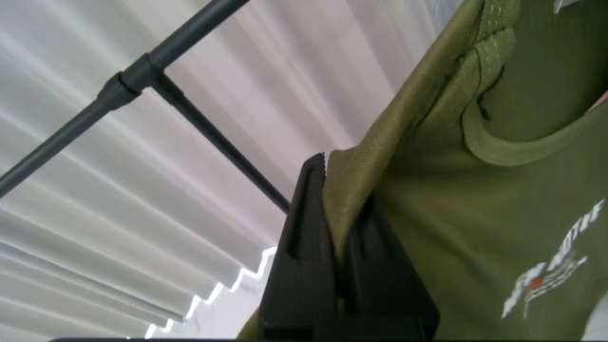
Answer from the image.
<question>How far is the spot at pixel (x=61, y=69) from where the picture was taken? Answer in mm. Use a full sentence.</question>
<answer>The distance between the lens and the spot at pixel (x=61, y=69) is 902 millimeters.</answer>
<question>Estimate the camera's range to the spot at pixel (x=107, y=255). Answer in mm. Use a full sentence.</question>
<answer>The spot at pixel (x=107, y=255) appears at a camera distance of 1342 millimeters.</answer>
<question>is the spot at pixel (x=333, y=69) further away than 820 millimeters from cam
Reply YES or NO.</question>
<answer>YES</answer>
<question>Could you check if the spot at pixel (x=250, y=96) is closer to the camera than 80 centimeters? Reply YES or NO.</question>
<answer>NO</answer>
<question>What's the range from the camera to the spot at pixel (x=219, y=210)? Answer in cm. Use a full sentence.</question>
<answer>The spot at pixel (x=219, y=210) appears at a camera distance of 135.6 centimeters.</answer>
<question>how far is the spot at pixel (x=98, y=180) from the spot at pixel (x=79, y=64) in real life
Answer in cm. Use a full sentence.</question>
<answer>Measured point to point, the spot at pixel (x=79, y=64) and the spot at pixel (x=98, y=180) are 42.8 centimeters apart.</answer>
